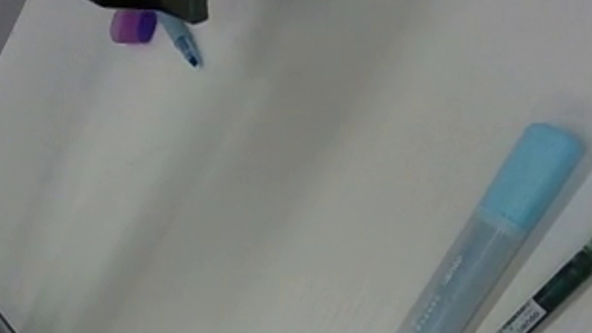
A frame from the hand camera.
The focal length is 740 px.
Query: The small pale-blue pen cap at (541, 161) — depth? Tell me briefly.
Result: In camera coordinates, the small pale-blue pen cap at (541, 161) has a depth of 0.290 m.
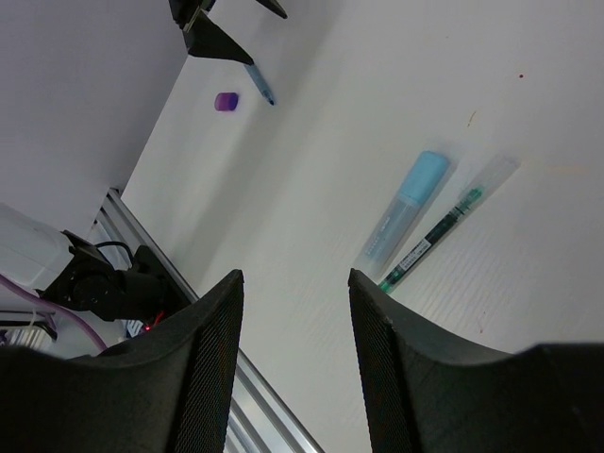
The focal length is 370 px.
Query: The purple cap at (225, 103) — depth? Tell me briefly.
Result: In camera coordinates, the purple cap at (225, 103) has a depth of 0.501 m.
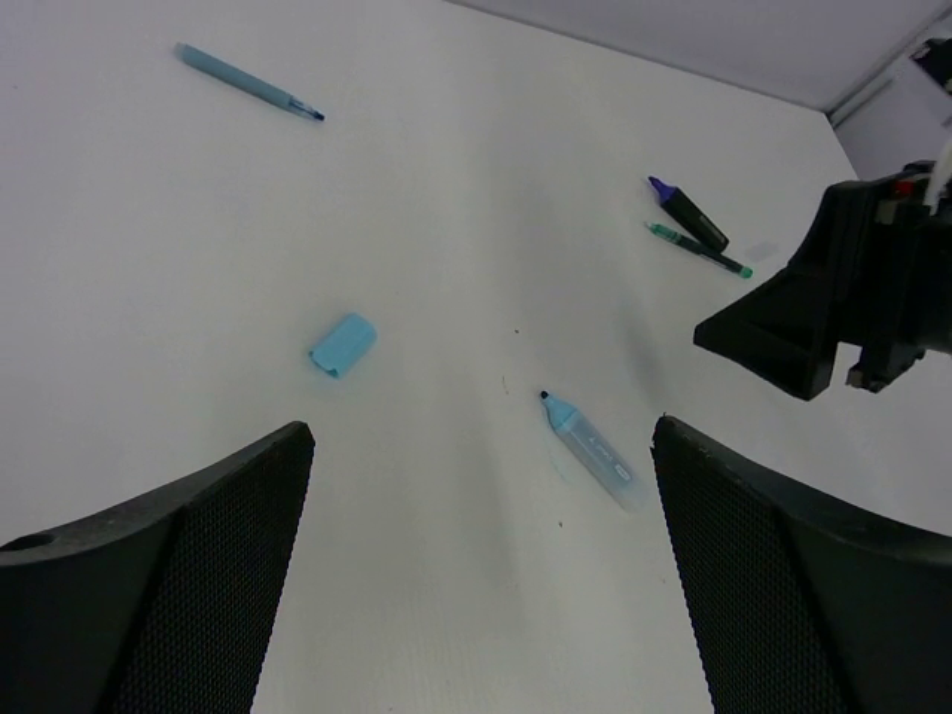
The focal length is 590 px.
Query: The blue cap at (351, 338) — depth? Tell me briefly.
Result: In camera coordinates, the blue cap at (351, 338) has a depth of 0.352 m.
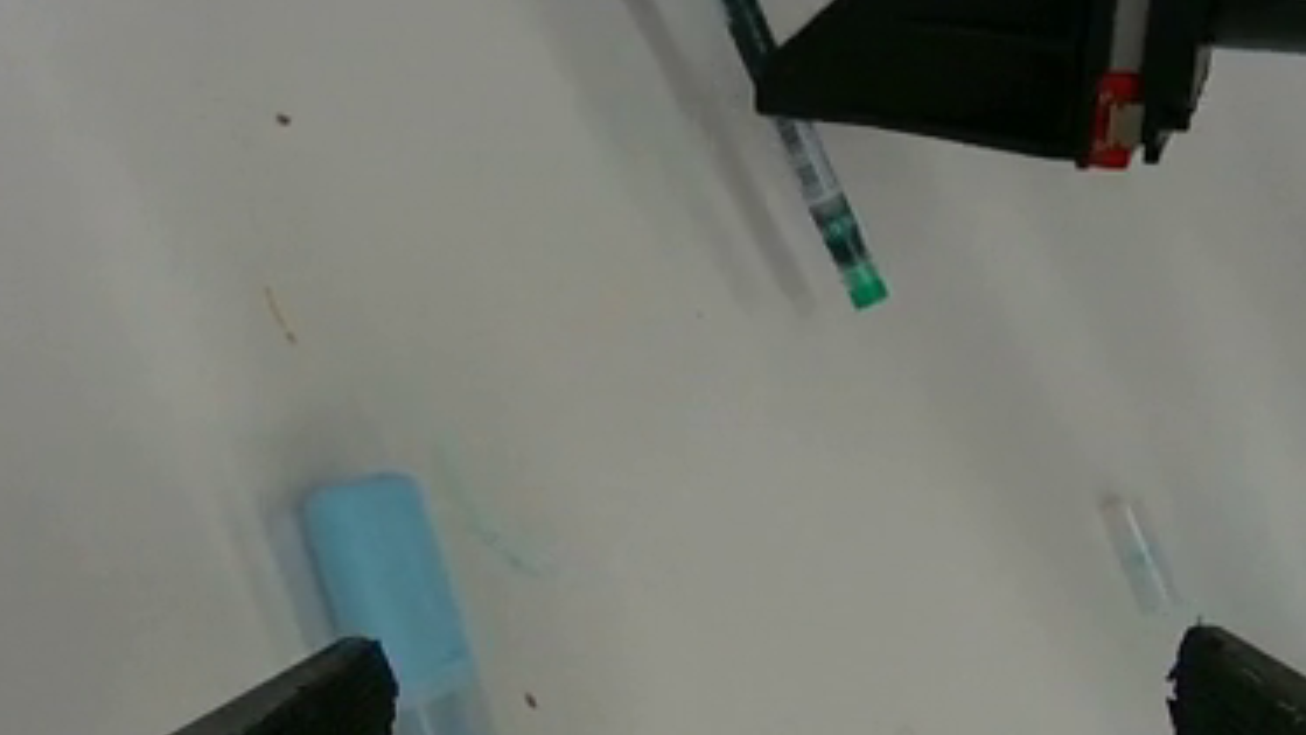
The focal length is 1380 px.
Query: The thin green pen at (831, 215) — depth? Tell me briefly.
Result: In camera coordinates, the thin green pen at (831, 215) has a depth of 0.383 m.
